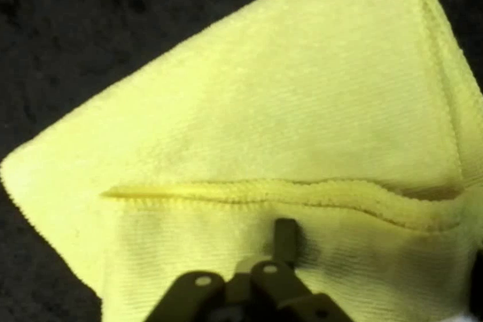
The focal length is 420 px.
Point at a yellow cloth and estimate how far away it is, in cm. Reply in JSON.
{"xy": [307, 117], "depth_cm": 14.2}
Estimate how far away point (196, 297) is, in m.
0.108
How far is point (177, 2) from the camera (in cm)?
15.5
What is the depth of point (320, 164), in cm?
14.7
